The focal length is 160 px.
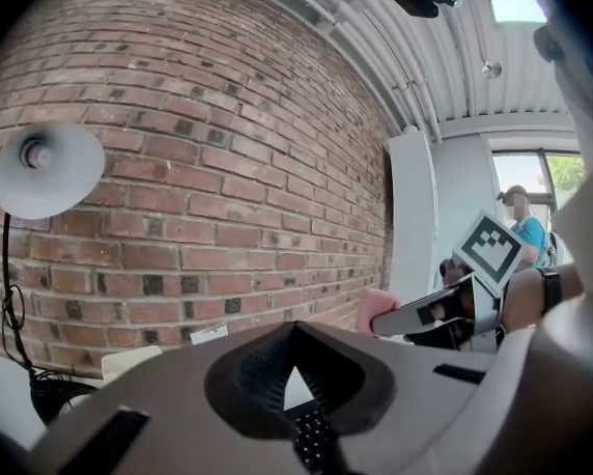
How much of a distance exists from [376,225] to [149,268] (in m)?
1.026

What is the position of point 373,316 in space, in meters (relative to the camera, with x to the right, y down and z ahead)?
(0.094, 0.095, 0.165)

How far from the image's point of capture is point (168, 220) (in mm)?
261

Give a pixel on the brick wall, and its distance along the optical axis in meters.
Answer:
(220, 137), 0.322 meters

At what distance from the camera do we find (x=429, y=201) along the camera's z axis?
0.769 meters

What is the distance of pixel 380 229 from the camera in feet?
3.072

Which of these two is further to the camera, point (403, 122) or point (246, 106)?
point (403, 122)

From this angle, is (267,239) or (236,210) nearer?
(236,210)

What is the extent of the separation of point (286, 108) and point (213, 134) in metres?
0.287

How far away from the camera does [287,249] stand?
0.458 m

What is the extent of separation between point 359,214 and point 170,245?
2.460 feet

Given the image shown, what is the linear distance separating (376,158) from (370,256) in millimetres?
659

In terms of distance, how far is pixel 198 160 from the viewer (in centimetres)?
29.4

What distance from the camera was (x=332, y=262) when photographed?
598 mm

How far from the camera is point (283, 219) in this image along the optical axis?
1.471 ft

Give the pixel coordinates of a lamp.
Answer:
(48, 169)

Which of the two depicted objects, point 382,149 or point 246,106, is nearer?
point 246,106

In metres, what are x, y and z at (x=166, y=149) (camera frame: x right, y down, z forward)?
(-0.269, -0.189, 0.247)

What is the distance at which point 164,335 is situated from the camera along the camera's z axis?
0.236 metres
